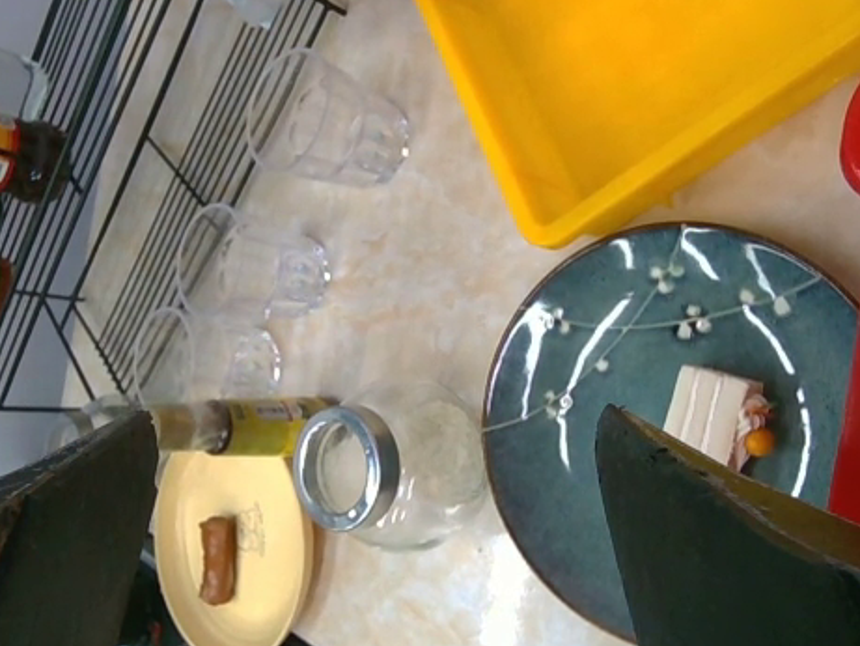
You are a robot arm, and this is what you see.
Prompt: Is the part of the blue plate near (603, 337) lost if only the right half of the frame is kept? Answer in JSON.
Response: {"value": "no"}

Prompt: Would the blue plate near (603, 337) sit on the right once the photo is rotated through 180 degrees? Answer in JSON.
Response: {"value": "no"}

